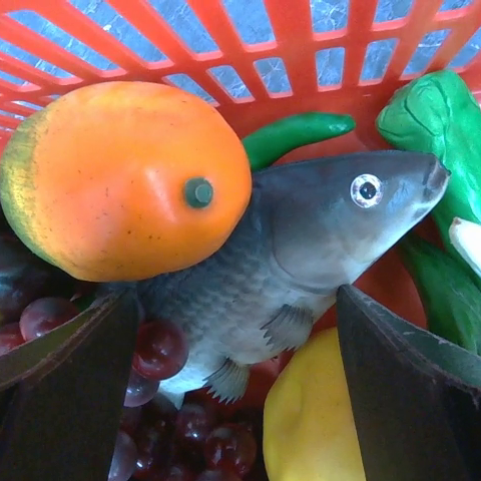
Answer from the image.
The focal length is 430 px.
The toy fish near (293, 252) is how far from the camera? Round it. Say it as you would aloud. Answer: fourteen centimetres
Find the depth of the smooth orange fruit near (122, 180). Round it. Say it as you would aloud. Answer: eleven centimetres
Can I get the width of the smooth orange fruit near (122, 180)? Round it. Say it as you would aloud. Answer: seven centimetres
